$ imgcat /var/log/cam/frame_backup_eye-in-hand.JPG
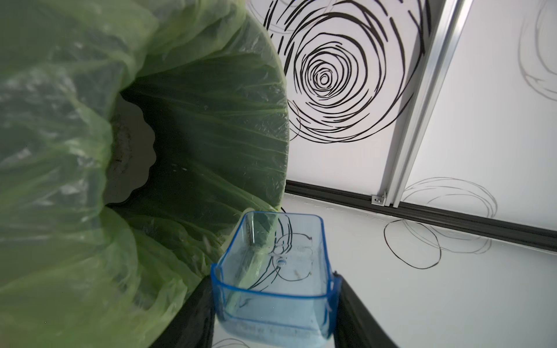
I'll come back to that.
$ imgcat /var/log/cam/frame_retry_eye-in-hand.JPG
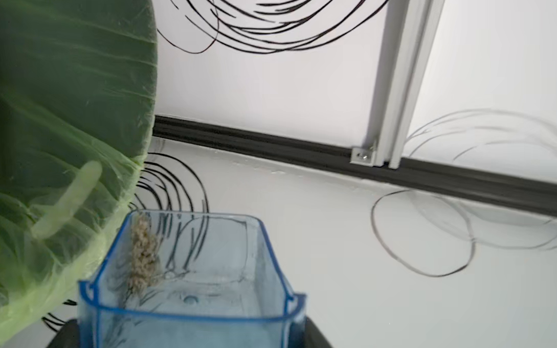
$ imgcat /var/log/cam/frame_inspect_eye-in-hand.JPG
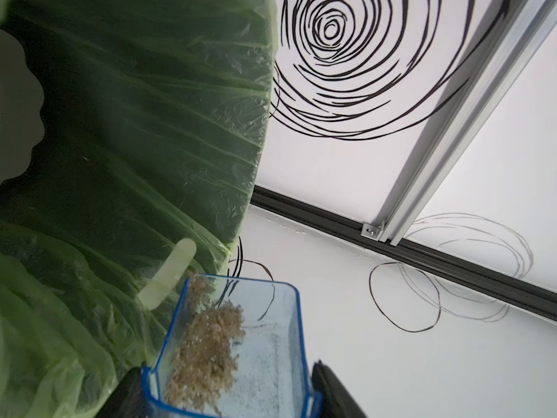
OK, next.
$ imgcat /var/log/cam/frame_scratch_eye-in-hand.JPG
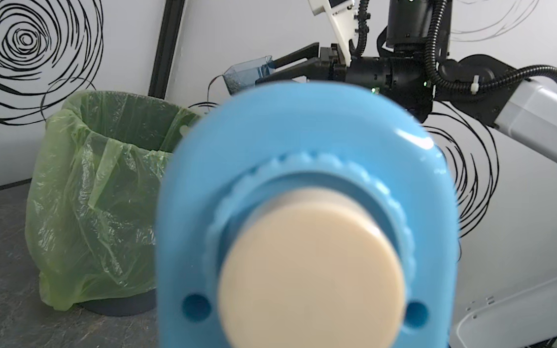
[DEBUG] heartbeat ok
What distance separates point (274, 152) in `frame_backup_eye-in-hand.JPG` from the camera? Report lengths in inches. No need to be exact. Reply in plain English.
Point (274, 152) in `frame_backup_eye-in-hand.JPG` sits 9 in from the camera.
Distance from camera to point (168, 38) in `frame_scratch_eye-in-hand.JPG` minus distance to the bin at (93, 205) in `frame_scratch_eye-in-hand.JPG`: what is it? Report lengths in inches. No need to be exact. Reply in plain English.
The difference in camera distance, point (168, 38) in `frame_scratch_eye-in-hand.JPG` minus the bin at (93, 205) in `frame_scratch_eye-in-hand.JPG`, is 19 in.
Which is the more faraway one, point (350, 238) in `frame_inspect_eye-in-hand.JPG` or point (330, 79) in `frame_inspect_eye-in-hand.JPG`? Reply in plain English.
Ranking point (350, 238) in `frame_inspect_eye-in-hand.JPG` and point (330, 79) in `frame_inspect_eye-in-hand.JPG` by depth, the farther comes out as point (350, 238) in `frame_inspect_eye-in-hand.JPG`.
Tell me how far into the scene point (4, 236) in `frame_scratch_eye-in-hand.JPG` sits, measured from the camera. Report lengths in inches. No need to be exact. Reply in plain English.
Relative to the camera, point (4, 236) in `frame_scratch_eye-in-hand.JPG` sits at a depth of 21 in.
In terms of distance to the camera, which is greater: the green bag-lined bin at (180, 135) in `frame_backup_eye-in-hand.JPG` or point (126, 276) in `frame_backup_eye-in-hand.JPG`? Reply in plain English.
Between the green bag-lined bin at (180, 135) in `frame_backup_eye-in-hand.JPG` and point (126, 276) in `frame_backup_eye-in-hand.JPG`, the object deeper in the scene is the green bag-lined bin at (180, 135) in `frame_backup_eye-in-hand.JPG`.
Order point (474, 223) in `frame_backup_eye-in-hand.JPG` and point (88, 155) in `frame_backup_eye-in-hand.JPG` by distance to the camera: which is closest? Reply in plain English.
Between point (88, 155) in `frame_backup_eye-in-hand.JPG` and point (474, 223) in `frame_backup_eye-in-hand.JPG`, the nearer to the camera turns out to be point (88, 155) in `frame_backup_eye-in-hand.JPG`.
